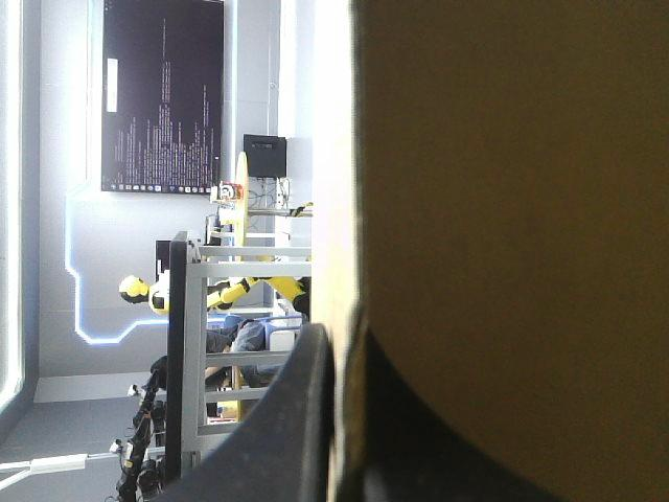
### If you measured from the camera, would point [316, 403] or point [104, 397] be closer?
Point [316, 403]

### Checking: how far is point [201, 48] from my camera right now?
About 3.81 m

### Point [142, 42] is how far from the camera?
About 3.73 m

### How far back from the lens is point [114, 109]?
About 3.72 m

